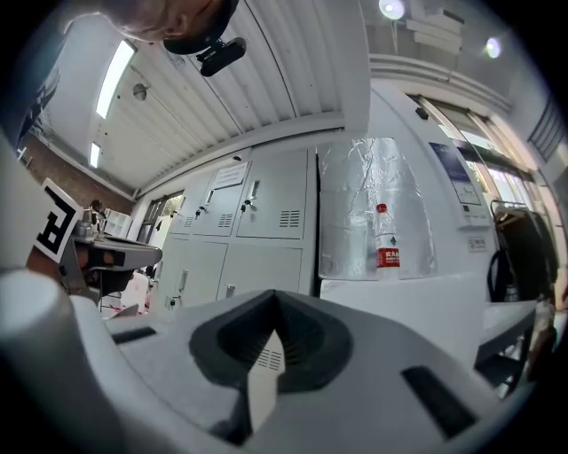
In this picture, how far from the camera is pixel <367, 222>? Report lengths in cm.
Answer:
42.6 cm
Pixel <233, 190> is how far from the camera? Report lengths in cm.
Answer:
62.0 cm
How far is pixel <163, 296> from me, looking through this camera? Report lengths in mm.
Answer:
539 mm
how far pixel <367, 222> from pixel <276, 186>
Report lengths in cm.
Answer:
37.2 cm
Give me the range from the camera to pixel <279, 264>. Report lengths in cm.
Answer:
40.2 cm
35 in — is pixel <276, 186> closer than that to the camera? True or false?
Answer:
true
